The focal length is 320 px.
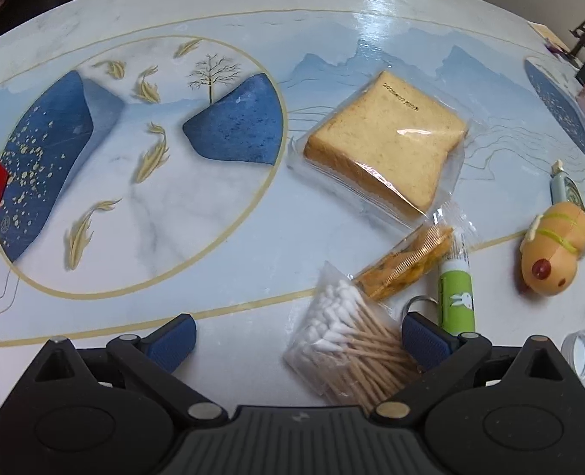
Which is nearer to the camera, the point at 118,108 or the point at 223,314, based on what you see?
the point at 223,314

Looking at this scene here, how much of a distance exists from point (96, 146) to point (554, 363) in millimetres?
268

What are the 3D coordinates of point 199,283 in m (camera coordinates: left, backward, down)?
(0.049, -0.164, 0.024)

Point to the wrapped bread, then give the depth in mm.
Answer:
(384, 143), 184 mm

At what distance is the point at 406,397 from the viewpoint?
62 millimetres

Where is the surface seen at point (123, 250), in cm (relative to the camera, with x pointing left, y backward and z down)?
(9.7, -16.6, 0.7)

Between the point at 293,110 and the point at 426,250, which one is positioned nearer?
the point at 426,250

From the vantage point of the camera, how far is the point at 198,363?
0.15m

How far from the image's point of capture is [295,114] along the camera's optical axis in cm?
21.7

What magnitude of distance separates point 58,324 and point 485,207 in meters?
0.29

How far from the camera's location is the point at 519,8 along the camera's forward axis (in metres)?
0.54

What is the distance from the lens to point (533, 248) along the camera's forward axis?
0.17 metres

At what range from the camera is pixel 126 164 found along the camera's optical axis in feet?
0.62

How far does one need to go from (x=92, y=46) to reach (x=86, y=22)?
3.09 inches

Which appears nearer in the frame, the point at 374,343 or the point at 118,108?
the point at 374,343

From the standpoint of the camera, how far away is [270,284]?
6.60 inches

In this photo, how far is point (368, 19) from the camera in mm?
292

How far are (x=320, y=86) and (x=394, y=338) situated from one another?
192 mm
